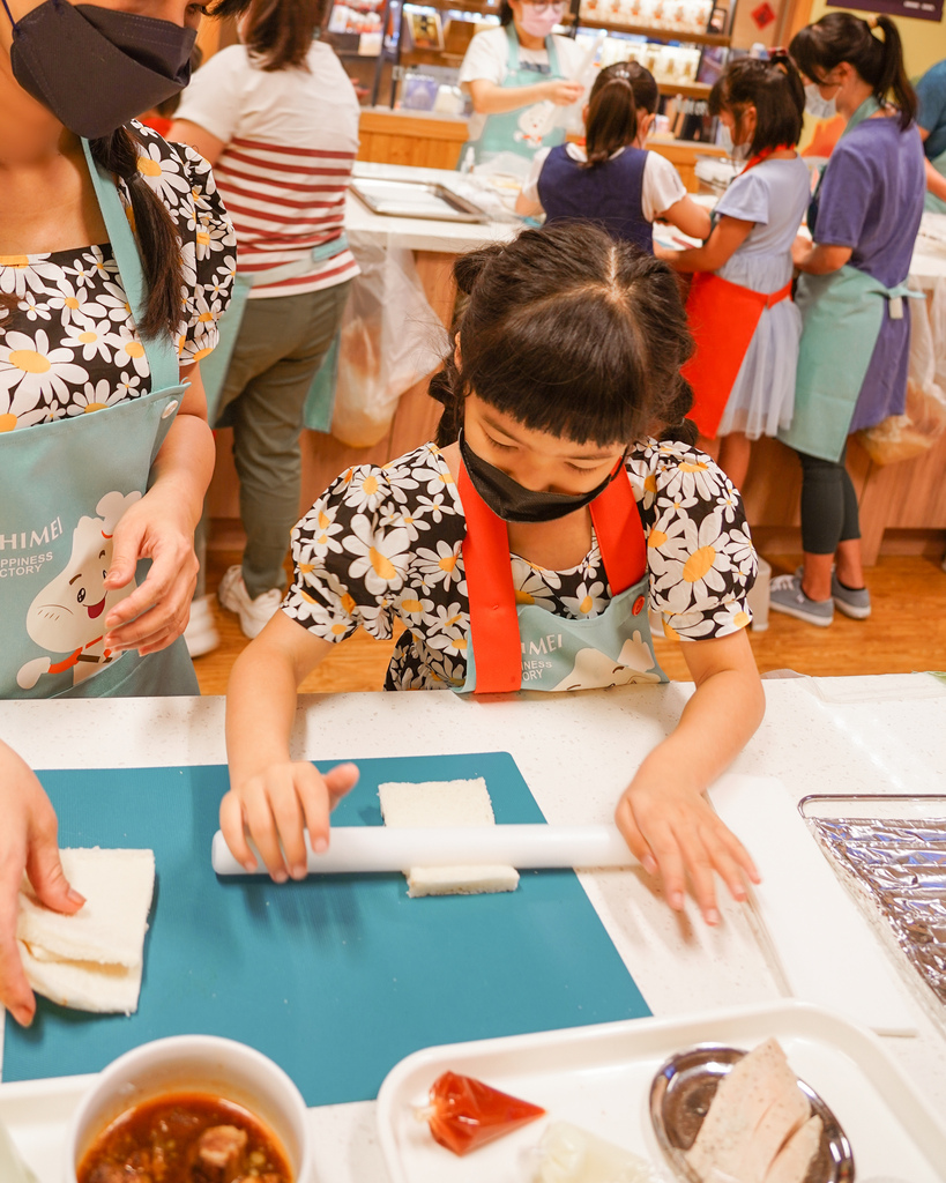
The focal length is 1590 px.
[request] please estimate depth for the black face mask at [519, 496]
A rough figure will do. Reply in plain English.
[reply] 150 cm from the camera.
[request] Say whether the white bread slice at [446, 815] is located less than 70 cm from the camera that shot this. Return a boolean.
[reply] False
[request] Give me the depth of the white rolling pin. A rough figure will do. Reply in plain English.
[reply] It's roughly 132 cm from the lens.
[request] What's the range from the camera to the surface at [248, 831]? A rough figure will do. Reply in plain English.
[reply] Approximately 130 cm.
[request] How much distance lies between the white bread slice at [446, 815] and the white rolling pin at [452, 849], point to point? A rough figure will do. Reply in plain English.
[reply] Estimated: 4 cm.
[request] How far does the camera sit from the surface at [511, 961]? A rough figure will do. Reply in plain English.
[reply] 128 cm.
